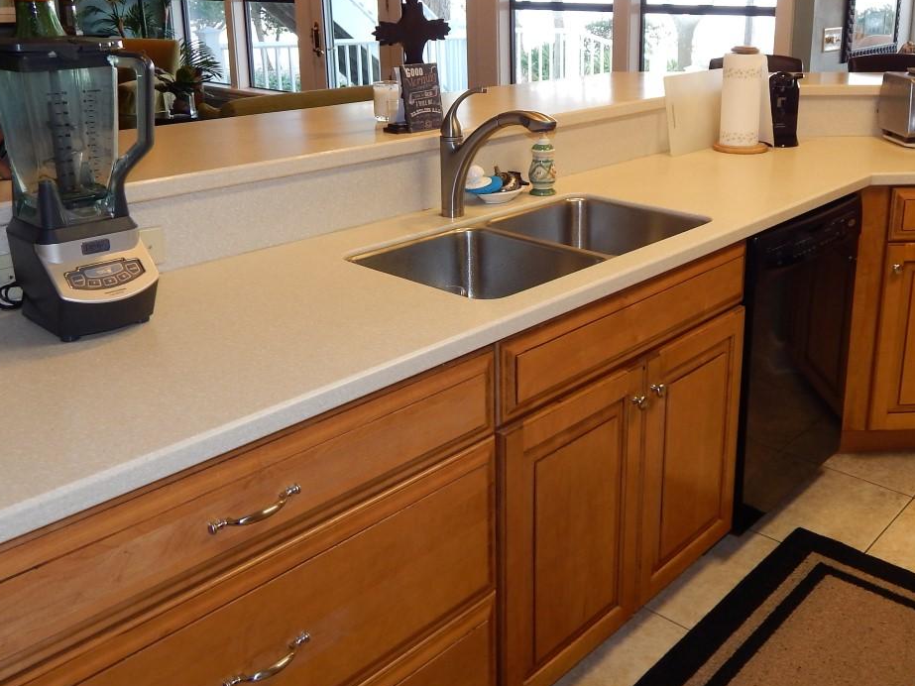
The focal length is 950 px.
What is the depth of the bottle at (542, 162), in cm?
238.9
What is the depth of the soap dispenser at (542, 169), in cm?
238.9
